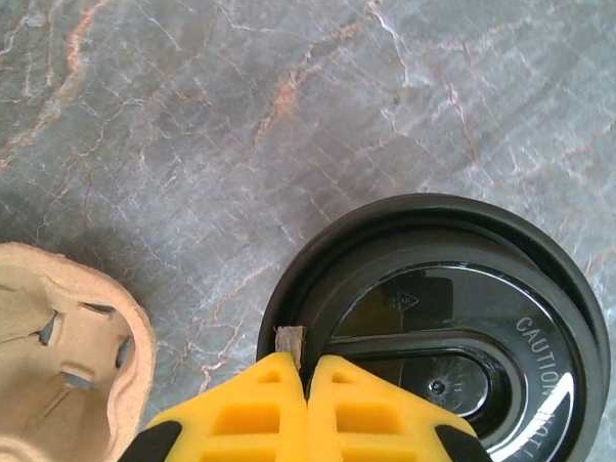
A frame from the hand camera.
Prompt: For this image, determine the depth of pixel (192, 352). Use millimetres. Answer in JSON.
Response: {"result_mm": 221}

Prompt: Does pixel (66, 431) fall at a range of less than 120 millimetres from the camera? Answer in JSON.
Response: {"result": false}

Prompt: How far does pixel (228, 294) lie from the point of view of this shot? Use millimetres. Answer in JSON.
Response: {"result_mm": 217}

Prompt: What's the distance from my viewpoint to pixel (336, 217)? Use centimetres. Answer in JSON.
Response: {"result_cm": 21.0}

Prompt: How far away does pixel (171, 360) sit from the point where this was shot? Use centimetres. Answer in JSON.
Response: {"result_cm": 22.2}

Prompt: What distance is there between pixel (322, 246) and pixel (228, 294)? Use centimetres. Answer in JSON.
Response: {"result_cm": 12.9}

